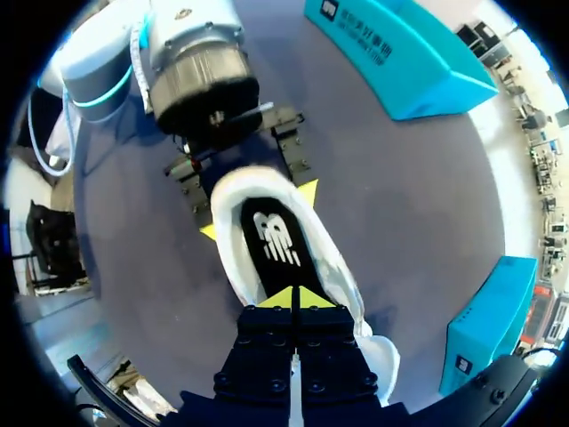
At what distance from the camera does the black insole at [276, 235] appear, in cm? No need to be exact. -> 17 centimetres
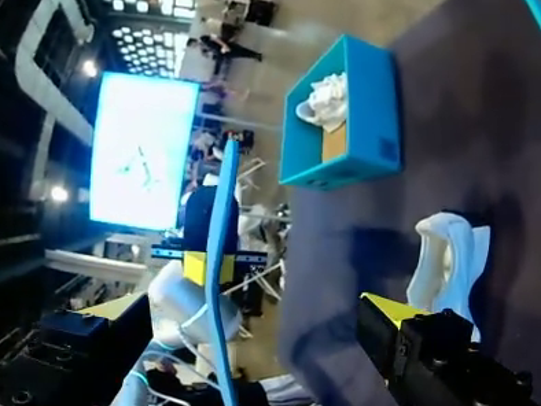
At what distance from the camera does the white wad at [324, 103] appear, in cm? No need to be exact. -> 72 centimetres
